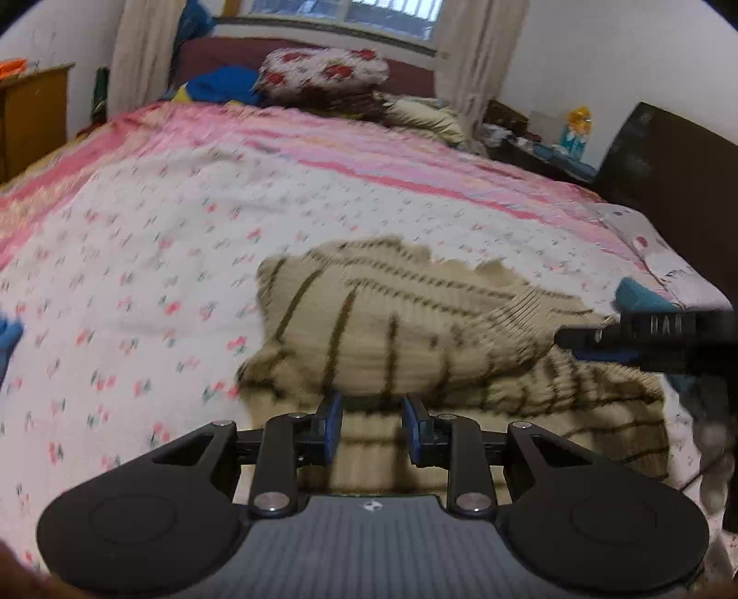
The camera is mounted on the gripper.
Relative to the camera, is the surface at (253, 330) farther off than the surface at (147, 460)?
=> yes
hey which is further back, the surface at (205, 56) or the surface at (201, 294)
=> the surface at (205, 56)
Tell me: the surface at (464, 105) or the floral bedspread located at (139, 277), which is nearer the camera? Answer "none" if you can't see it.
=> the floral bedspread located at (139, 277)
